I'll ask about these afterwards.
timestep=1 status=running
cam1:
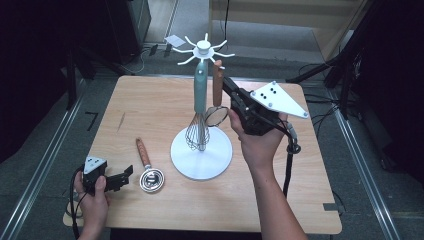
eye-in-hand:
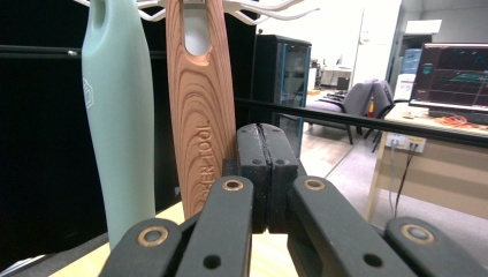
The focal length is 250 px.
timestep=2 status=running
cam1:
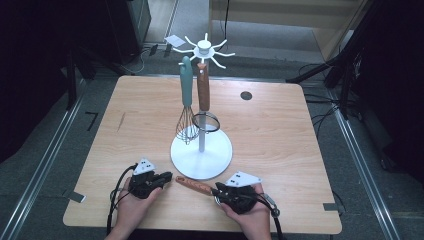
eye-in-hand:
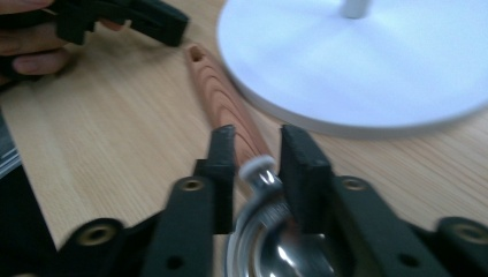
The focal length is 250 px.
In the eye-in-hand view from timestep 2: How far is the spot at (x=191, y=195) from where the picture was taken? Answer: I'd estimate 0.07 m.
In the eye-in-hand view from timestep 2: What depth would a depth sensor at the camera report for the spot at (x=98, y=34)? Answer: Depth: 0.24 m.
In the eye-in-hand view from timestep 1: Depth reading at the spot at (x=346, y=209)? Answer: Estimated at 0.06 m.
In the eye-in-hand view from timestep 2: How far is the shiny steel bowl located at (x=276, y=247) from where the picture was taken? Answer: It's about 0.09 m away.
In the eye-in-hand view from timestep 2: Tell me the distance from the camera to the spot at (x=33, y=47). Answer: About 0.19 m.
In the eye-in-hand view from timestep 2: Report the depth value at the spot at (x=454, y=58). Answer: It's roughly 0.15 m from the lens.
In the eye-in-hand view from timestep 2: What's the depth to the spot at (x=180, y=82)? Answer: Somewhere near 0.19 m.
